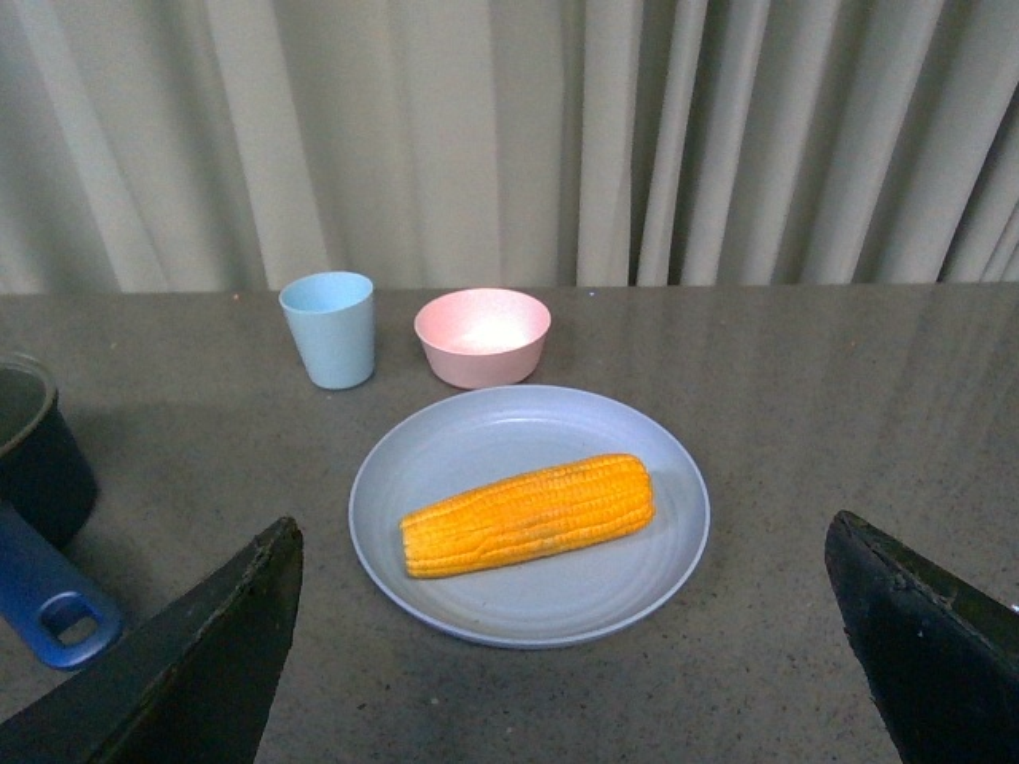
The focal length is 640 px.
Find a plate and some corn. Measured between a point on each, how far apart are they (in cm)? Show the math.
Plate: at (475, 438), depth ≈ 47.7 cm
Corn: at (585, 502), depth ≈ 37.1 cm
Gap across the image ≈ 7.6 cm
Depth gap = 47.7 − 37.1 = 10.6 cm
Distance = √(gap across the image² + depth gap²) = √(7.6² + 10.6²) = 13.0 cm
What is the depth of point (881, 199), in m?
0.679
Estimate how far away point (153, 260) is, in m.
0.704
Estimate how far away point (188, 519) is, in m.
0.425
